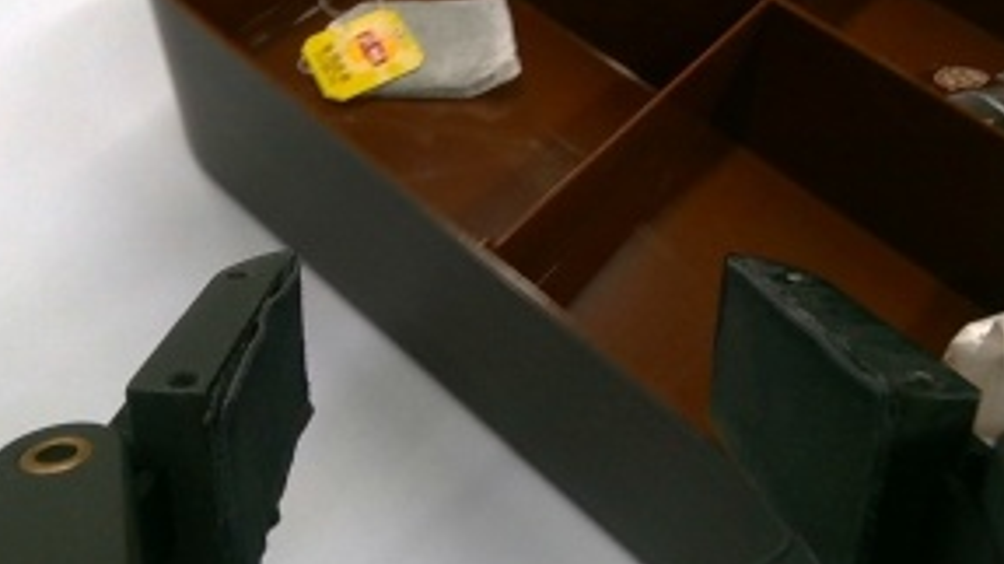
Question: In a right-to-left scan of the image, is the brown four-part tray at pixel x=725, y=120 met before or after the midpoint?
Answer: before

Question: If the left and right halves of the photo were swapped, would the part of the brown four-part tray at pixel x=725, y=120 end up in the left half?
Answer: yes

